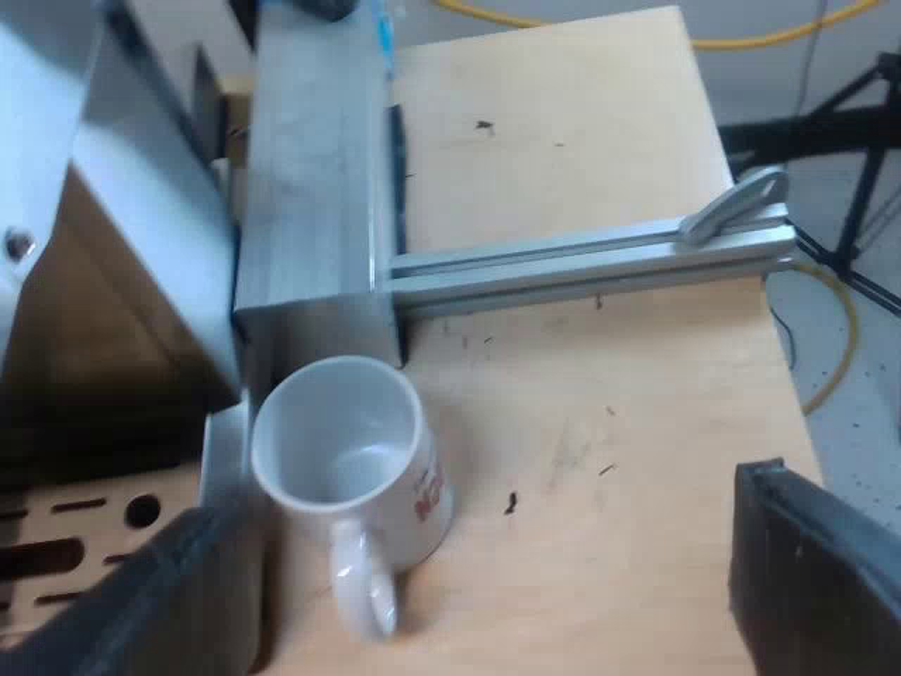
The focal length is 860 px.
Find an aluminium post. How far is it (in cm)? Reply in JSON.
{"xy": [310, 183], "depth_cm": 51.3}
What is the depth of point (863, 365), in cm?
131.3
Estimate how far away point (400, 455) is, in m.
0.467
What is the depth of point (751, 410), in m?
0.477
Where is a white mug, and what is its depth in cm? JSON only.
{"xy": [352, 459], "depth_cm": 47.0}
